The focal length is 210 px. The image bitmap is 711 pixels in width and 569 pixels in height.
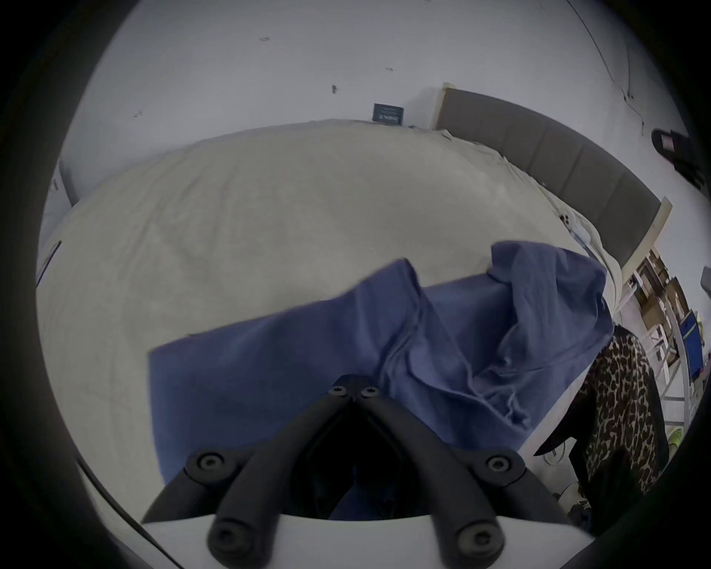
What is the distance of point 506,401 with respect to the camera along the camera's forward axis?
0.356ft

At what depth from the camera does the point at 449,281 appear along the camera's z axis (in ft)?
0.629

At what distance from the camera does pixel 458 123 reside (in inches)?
29.63

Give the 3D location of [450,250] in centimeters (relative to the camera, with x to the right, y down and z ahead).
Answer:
(10.9, -4.0, 22.5)

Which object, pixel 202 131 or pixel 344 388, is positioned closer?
pixel 344 388

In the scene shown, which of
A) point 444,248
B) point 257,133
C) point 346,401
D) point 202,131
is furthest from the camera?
point 202,131

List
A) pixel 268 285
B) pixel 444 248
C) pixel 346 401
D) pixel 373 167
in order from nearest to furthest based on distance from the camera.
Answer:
pixel 346 401, pixel 268 285, pixel 444 248, pixel 373 167

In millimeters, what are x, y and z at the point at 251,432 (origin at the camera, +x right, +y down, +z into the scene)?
(-61, 85, 92)

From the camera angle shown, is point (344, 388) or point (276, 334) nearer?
point (344, 388)

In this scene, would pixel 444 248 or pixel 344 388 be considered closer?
pixel 344 388

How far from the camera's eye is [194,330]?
4.98 inches

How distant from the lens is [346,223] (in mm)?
227

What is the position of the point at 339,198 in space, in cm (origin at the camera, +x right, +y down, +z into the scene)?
(-2.1, -11.4, 26.0)

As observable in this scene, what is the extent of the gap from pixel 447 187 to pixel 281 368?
386mm

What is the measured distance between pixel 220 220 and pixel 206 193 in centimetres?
9.8

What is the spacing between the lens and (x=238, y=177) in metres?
0.281

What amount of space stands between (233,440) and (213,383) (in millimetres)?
38

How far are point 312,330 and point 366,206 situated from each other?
0.612 ft

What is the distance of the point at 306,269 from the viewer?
0.180m

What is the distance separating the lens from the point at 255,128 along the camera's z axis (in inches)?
28.70

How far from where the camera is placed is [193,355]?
110mm

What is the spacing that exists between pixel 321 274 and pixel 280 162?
286 millimetres

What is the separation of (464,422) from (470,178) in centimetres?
48.9
